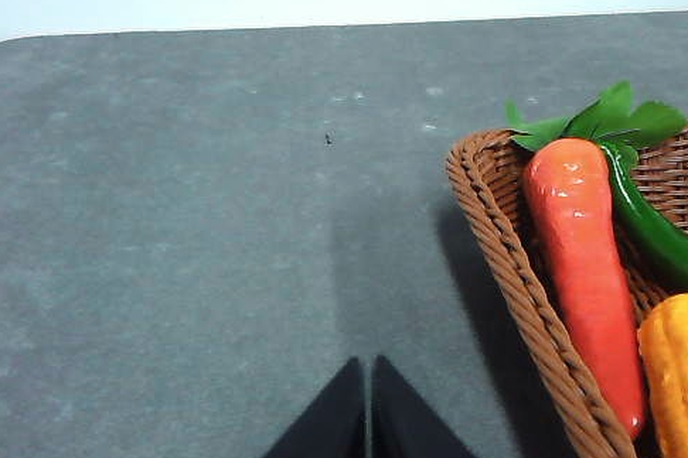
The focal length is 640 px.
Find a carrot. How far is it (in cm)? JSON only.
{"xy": [566, 175], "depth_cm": 29.5}
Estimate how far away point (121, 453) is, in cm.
25.0
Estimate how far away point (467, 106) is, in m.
0.529
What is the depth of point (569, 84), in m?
0.569
